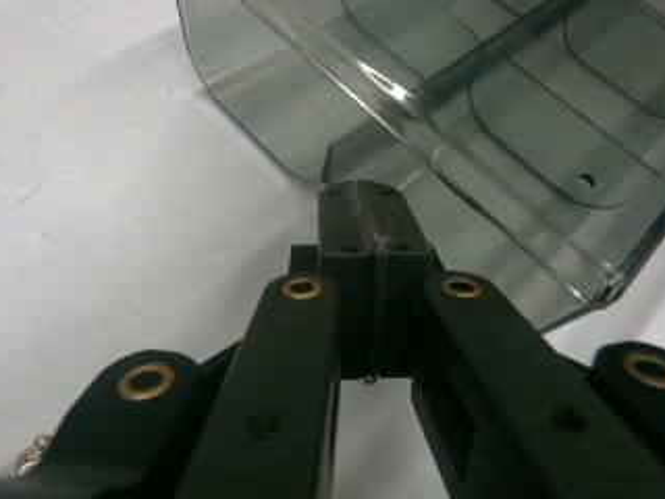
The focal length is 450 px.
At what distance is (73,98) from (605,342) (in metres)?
0.171

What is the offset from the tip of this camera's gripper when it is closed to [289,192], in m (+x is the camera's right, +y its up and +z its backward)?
(-0.017, 0.012, -0.024)

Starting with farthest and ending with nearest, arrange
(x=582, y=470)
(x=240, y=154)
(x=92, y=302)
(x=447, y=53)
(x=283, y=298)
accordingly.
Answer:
1. (x=447, y=53)
2. (x=240, y=154)
3. (x=92, y=302)
4. (x=283, y=298)
5. (x=582, y=470)

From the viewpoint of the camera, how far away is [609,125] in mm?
163

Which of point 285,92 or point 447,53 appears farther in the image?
point 447,53

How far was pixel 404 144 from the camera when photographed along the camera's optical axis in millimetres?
144

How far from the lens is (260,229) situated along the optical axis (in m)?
0.125

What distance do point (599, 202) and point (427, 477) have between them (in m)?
0.103

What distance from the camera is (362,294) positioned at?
84 mm

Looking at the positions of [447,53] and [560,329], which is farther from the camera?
[447,53]

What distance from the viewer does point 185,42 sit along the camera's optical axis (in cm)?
15.2

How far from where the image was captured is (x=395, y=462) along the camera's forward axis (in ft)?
0.340

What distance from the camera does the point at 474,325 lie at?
0.068 m

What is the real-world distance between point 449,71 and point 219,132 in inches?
3.40

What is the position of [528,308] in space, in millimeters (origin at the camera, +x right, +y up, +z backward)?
(55, -16, -125)

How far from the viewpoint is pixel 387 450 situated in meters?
0.104

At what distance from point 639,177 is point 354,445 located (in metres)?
0.132

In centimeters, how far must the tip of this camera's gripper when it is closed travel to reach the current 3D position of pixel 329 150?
4.2

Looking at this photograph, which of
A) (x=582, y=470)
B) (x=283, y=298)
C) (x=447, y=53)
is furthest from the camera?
(x=447, y=53)

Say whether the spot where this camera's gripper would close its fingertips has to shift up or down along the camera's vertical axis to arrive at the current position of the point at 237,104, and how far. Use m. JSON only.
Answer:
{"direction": "up", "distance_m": 0.041}

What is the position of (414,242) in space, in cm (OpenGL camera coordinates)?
(1.6, 0.1, -8.7)

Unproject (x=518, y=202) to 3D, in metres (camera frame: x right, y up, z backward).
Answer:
(0.057, 0.014, -0.138)

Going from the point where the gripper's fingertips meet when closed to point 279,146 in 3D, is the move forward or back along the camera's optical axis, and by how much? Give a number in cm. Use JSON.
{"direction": "forward", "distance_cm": 3.0}

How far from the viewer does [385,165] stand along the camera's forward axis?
0.137 metres

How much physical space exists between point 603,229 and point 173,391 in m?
0.137

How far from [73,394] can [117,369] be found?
0.157 ft
